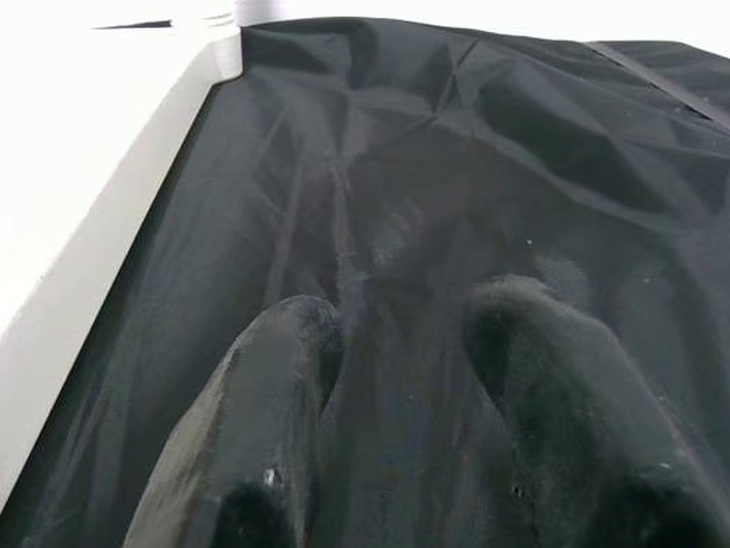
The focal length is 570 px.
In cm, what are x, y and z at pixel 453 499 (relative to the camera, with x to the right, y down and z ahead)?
(1.7, 4.4, 11.2)

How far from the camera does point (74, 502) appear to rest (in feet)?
0.38

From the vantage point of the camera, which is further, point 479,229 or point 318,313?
point 479,229

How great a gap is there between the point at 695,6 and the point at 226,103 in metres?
0.43

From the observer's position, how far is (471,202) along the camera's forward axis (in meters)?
0.22

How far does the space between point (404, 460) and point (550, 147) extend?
0.19 metres

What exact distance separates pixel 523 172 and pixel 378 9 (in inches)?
13.20

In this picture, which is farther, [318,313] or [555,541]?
[318,313]

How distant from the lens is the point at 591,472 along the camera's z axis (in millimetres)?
63

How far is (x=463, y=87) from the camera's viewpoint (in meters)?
0.32

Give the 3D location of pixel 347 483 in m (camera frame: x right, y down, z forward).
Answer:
(-0.004, 0.042, 0.116)

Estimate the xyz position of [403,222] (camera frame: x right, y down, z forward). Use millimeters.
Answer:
(14, -19, 202)

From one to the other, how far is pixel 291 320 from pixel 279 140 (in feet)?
0.61

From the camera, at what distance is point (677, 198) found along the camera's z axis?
22.0 centimetres

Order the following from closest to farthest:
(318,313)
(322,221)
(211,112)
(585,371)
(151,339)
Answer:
(585,371) < (318,313) < (151,339) < (322,221) < (211,112)

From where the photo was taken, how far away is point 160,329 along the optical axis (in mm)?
146

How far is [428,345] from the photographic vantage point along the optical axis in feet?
0.49

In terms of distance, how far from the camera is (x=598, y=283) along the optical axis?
0.18m

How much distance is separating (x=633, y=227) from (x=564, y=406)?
0.16 metres

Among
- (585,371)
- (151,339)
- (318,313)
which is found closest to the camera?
(585,371)

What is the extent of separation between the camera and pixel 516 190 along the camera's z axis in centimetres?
22.9

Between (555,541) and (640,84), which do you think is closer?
(555,541)

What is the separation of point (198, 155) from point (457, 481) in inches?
7.46
